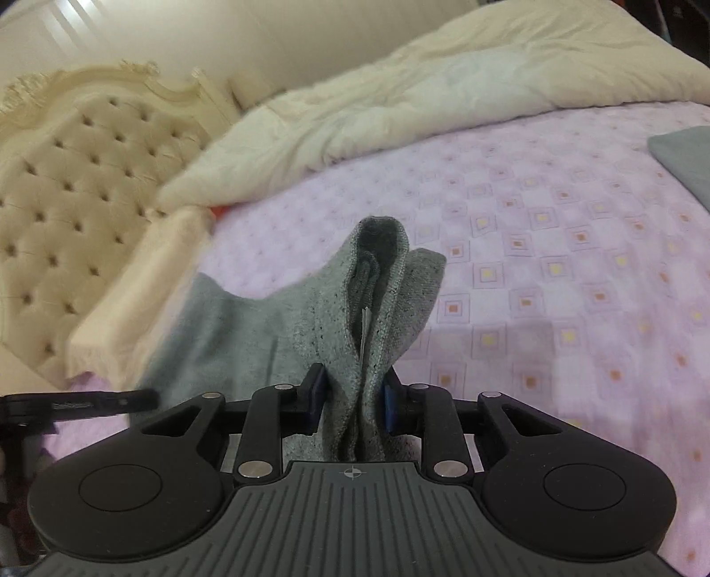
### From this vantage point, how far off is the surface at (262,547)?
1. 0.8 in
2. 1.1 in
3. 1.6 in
3. 1.6 in

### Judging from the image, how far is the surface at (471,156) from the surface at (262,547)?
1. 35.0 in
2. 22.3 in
2. 22.3 in

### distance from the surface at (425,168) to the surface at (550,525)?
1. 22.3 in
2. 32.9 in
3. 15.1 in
1. 22.3 in

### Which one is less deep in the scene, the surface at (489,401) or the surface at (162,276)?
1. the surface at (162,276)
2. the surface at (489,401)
2. the surface at (489,401)

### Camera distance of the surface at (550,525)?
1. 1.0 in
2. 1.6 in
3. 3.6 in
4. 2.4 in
2. 1.6 in

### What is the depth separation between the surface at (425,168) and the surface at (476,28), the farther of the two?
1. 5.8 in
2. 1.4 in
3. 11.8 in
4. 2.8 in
1. 5.8 in

